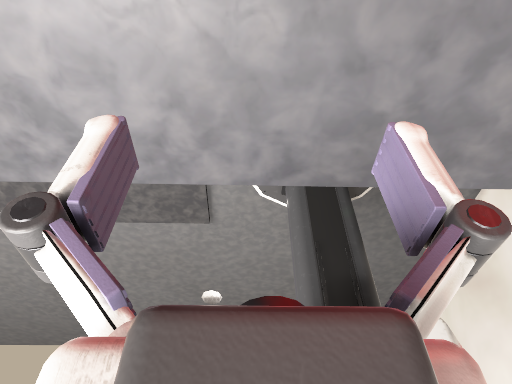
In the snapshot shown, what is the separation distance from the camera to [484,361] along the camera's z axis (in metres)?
1.645

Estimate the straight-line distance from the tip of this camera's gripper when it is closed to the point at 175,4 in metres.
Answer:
0.225

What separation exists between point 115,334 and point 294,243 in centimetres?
99.2

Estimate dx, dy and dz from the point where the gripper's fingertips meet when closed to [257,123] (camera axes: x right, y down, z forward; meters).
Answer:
(0.001, -0.057, 0.246)

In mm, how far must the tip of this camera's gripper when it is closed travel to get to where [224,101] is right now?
241

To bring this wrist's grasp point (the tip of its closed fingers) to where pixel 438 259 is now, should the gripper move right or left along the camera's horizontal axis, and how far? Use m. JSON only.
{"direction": "right", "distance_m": 0.044}

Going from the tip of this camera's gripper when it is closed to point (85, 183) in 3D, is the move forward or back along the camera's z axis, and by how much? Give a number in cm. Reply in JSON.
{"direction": "back", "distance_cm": 3.6}

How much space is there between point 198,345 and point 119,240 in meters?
2.095

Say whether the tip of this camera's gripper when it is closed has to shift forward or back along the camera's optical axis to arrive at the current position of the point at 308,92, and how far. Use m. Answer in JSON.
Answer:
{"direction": "forward", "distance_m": 0.219}

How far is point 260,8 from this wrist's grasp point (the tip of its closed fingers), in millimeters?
215

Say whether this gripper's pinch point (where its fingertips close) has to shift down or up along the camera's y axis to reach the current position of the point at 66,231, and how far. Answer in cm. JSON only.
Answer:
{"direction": "down", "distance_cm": 2.9}

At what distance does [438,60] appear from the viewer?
0.331m

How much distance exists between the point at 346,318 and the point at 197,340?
0.016m

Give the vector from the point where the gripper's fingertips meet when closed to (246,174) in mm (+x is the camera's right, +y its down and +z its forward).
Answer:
(-12, -3, 300)

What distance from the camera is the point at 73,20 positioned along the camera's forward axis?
303 mm

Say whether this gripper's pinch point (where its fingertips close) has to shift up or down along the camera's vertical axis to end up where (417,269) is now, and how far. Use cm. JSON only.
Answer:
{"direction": "down", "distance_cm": 3.8}

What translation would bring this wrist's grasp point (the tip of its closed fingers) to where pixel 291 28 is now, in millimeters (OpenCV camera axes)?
(32, -129, 174)

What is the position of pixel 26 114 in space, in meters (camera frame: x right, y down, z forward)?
(-0.249, -0.084, 0.371)

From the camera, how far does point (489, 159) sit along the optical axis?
42.0 cm

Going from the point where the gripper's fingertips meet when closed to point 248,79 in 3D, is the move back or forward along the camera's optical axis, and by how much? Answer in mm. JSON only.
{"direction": "forward", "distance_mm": 209}
